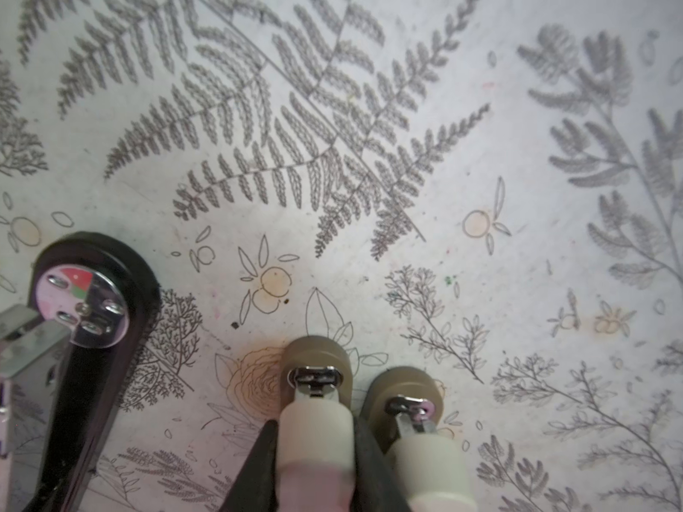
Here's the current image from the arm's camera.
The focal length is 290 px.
The black stapler @ (97,284) from the point at (237,437), distance? Answer in a sentence. That's roughly 0.082 m.
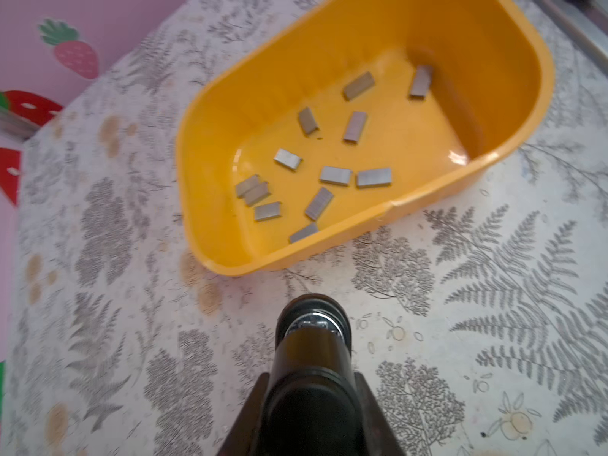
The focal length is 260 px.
The point at (311,122) from the tray @ (211,118), distance? Answer in a sentence. That's roughly 0.093 m.
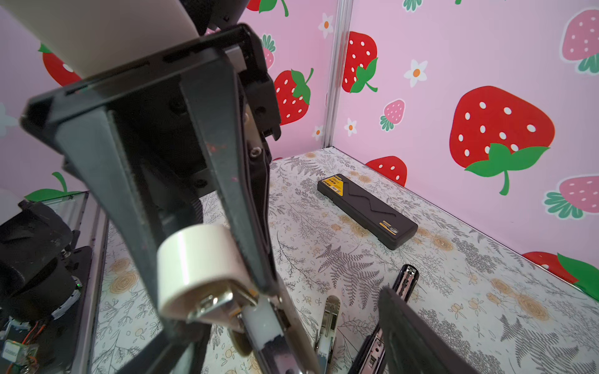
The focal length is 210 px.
The stapler @ (404,280) from the point at (476,238), distance? Answer in a sentence. That's roughly 0.259 m.
